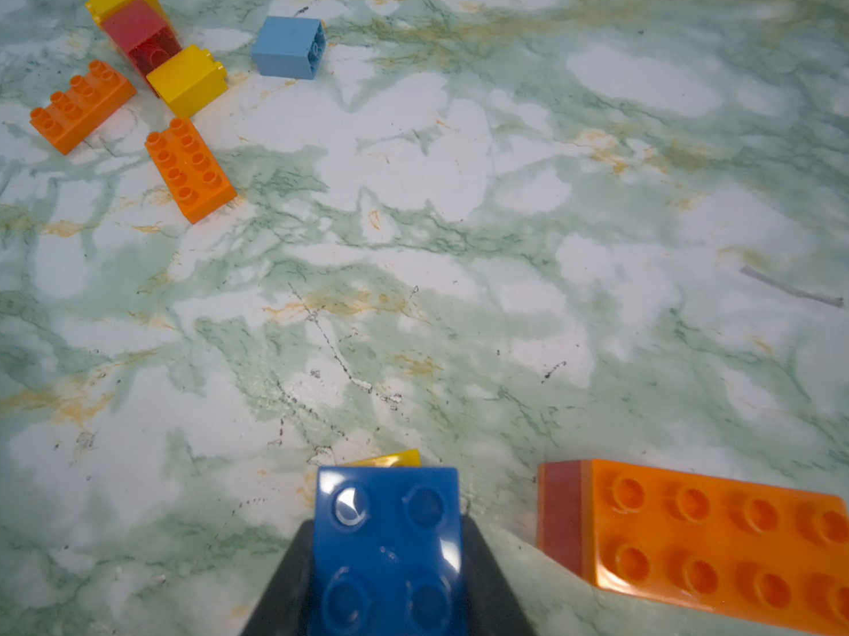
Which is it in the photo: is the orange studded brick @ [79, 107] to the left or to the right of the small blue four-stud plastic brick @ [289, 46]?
left
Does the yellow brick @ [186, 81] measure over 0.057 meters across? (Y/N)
N
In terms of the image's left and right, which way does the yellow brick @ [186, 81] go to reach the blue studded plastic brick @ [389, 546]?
right
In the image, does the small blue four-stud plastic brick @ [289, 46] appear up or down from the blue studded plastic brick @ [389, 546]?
up
